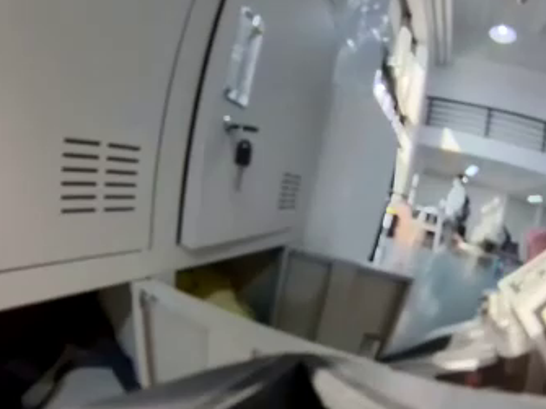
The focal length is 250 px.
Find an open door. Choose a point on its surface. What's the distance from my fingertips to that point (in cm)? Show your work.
Where the fingertips would meet: at (313, 348), depth ≈ 11.0 cm
Open door: at (336, 299), depth ≈ 46.8 cm
Ahead = object depth - fingertip depth = 46.8 - 11.0 = 35.8 cm
Right of the fingertips ≈ 6.9 cm
Down from the fingertips ≈ 7.2 cm
Total distance = √(ahead² + right² + down²) = √(35.8² + 6.9² + 7.2²) = 37.2 cm
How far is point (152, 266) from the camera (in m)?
0.248
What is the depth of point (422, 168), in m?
5.231
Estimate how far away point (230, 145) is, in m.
0.285
